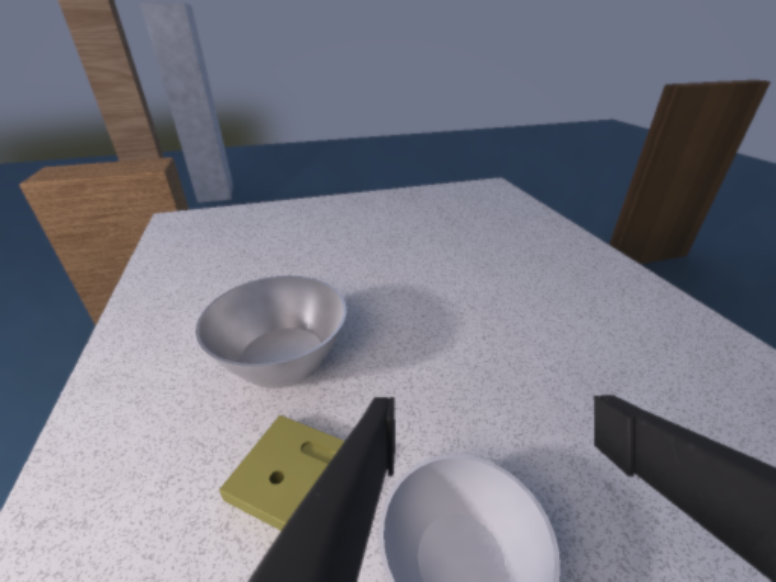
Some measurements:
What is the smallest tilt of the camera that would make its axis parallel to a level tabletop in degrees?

34°

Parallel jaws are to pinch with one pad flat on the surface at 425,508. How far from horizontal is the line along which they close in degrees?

46°

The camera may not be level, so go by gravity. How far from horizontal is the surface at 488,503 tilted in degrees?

48°

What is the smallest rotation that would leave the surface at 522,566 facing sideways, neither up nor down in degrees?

44°

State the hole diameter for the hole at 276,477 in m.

0.011 m

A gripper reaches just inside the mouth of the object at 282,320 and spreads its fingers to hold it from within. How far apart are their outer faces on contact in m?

0.135 m

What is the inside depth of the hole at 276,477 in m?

0.015 m

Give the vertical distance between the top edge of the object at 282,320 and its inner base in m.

0.053 m

